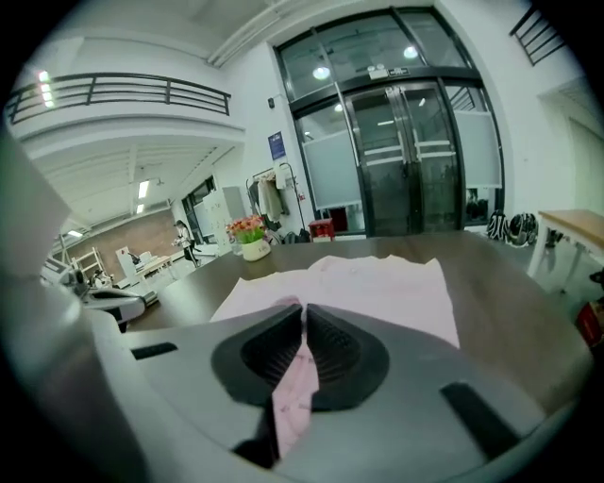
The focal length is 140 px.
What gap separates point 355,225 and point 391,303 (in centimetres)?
247.2

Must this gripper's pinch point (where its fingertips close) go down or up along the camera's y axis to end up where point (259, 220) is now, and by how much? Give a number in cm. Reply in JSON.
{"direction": "up", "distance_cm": 12.2}

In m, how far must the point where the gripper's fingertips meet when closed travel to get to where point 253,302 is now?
0.248

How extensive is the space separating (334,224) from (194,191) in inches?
206.16

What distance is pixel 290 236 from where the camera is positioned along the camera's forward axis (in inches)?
86.52

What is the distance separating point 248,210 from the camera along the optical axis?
3.078 m

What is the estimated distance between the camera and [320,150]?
229.1 centimetres

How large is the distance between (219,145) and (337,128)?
2503 mm

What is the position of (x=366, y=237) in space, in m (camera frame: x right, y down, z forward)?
(1.104, 0.020, 2.385)

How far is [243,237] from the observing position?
580 mm

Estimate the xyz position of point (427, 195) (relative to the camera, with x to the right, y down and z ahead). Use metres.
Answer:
(1.912, -0.628, 1.759)

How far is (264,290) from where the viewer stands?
34.6 cm

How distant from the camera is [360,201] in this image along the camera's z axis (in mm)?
2309

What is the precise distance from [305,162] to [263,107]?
1.343 metres

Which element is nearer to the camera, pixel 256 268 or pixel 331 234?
pixel 256 268

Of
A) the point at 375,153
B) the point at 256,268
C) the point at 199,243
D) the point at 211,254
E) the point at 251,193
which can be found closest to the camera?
the point at 256,268

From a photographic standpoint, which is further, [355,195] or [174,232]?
[174,232]

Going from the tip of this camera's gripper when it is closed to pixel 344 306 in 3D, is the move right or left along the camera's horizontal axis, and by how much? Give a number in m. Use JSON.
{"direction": "right", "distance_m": 0.083}

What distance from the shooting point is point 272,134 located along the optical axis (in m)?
2.183

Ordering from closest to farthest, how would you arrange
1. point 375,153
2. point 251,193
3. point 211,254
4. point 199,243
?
point 375,153
point 251,193
point 211,254
point 199,243

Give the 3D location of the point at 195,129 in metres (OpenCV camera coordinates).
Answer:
(-1.700, -1.676, 1.593)

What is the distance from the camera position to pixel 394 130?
1.633 metres

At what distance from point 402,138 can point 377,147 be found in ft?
1.398

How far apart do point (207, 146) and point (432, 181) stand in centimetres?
442.1

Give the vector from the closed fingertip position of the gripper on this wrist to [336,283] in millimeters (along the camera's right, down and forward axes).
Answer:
(82, 57, 210)

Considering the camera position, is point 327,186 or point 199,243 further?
point 199,243

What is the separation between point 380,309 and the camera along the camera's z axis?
0.684ft
